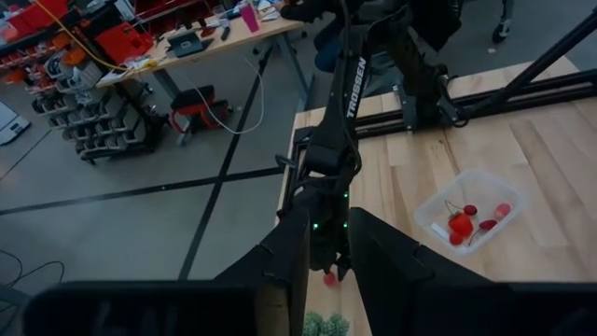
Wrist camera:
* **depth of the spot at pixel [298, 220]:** 9.4 cm
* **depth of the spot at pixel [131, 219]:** 240.0 cm
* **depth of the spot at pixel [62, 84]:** 259.3 cm
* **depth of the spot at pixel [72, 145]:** 382.8 cm
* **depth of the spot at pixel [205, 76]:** 390.9 cm
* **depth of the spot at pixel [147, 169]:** 286.2 cm
